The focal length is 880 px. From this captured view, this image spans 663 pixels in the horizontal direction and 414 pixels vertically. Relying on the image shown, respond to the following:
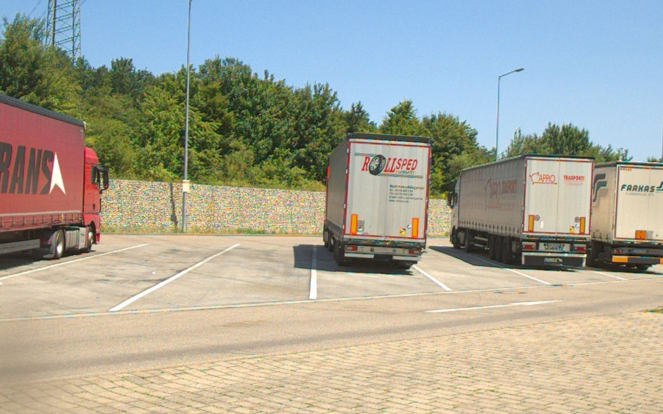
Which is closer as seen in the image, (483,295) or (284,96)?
(483,295)

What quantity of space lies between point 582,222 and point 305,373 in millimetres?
25575

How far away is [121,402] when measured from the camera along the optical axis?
22.3 feet

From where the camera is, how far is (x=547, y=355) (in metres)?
9.83

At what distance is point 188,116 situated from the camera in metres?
52.5

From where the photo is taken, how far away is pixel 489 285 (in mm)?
24202

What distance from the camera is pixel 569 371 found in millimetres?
8876

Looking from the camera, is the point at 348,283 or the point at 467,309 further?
the point at 348,283

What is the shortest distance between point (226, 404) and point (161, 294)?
11.5 m

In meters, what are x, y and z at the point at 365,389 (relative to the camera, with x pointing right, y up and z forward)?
(0.29, -1.51, 7.62)

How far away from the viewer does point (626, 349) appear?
34.6ft

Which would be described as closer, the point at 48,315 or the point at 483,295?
the point at 48,315

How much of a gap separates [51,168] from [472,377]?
18.8 meters

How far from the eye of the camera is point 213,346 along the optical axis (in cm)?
1065

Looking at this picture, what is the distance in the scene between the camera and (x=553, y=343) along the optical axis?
1094cm

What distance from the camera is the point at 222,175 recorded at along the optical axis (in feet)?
179

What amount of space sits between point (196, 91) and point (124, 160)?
8512 mm

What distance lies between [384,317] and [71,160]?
589 inches

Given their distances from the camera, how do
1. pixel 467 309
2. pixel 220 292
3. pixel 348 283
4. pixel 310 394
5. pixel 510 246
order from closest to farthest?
pixel 310 394, pixel 467 309, pixel 220 292, pixel 348 283, pixel 510 246

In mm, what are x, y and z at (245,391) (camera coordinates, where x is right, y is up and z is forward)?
(-717, -1470, 7374)

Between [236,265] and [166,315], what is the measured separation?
1246 centimetres

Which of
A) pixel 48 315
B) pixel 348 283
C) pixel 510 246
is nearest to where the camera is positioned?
pixel 48 315

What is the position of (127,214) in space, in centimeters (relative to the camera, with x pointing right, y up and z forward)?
(-1064, -37, 4612)
